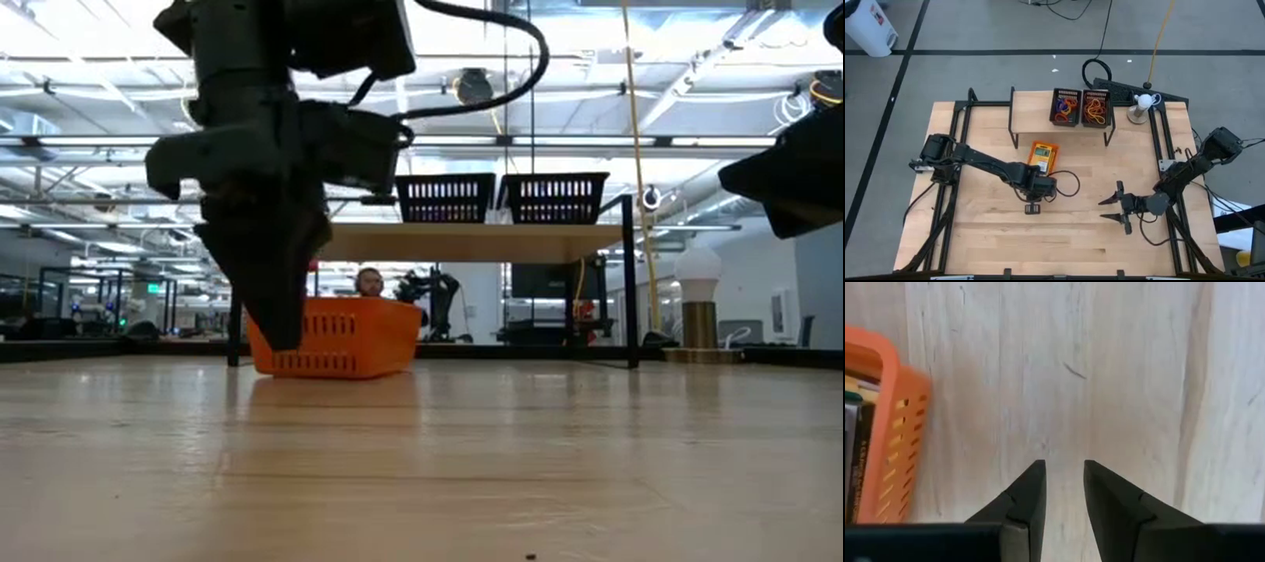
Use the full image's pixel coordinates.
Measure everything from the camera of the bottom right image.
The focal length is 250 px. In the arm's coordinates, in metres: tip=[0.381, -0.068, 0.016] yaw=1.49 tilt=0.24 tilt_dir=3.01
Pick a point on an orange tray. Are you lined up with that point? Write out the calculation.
Orange tray: at (891, 438)
Spot straight below the gripper: (1059, 455)
Offset right in the image: about -0.064 m
Offset up in the image: about 0.016 m
Image right, in the arm's axes = (cos(yaw), sin(yaw)) = (cos(1.49), sin(1.49)) = (0.081, 0.997)
Image up, in the arm's axes = (-sin(yaw), cos(yaw)) = (-0.997, 0.081)
Move = offset right * image right + offset up * image up = -0.064 * (0.081, 0.997) + 0.016 * (-0.997, 0.081) = (-0.021, -0.063) m
Goal = tip + move = (0.381, -0.068) + (-0.021, -0.063) = (0.360, -0.131) m
Length of the move = sqrt((-0.021)^2 + (-0.063)^2) = 0.066 m
Lined up (within 0.02 m)? 0.066 >= 0.02, so no
